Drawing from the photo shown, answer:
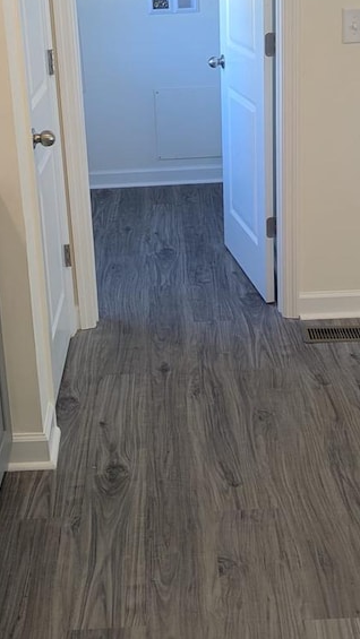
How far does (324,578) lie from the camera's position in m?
2.26

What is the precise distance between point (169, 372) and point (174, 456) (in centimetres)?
54

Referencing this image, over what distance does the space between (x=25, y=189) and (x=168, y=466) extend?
933mm

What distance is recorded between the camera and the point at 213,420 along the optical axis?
9.67 feet

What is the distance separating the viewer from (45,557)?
237cm

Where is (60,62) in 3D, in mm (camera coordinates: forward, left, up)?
(3213, 449, 961)

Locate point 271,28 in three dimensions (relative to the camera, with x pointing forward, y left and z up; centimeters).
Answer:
(329, -35, 112)

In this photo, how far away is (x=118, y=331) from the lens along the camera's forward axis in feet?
11.8

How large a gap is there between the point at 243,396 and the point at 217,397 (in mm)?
89

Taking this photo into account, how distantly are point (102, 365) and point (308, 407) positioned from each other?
798 millimetres

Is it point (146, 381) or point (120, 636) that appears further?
point (146, 381)

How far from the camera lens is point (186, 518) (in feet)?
8.19

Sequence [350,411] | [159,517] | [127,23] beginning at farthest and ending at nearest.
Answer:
[127,23]
[350,411]
[159,517]

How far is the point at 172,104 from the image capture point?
545 centimetres

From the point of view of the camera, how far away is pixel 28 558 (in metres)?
2.37

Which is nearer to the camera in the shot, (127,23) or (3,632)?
(3,632)

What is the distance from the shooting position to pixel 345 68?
10.7 feet

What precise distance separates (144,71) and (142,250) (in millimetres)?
1484

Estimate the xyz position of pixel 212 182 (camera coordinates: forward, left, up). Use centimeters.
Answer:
(567, -21, 89)

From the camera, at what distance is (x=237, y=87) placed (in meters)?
3.80

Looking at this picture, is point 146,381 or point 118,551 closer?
point 118,551

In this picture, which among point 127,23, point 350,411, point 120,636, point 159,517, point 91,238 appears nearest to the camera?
point 120,636

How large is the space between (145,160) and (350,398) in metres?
3.01
